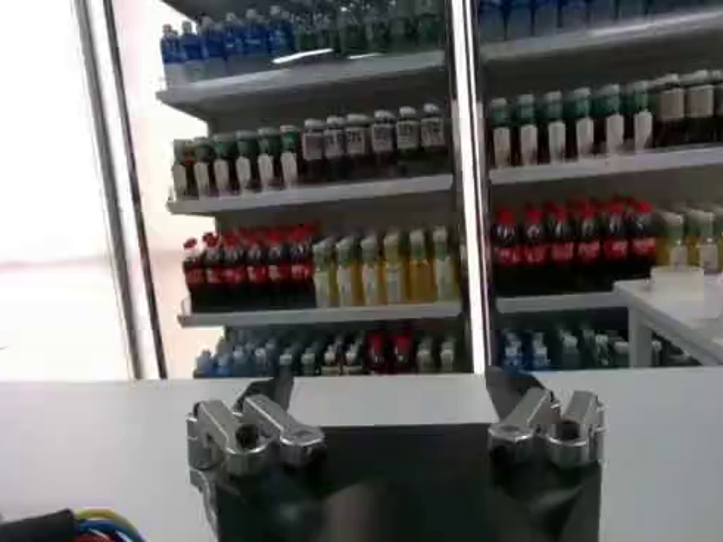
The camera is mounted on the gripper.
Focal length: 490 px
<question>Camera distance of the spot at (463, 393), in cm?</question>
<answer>59.1cm.</answer>
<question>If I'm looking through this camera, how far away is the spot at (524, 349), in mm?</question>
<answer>1400mm.</answer>
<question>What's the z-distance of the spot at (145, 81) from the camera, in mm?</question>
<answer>2103mm.</answer>
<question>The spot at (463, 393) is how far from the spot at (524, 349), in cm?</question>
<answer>88.6cm.</answer>
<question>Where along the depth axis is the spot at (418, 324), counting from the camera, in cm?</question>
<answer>158.5cm.</answer>
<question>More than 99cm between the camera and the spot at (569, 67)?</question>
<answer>Yes.</answer>
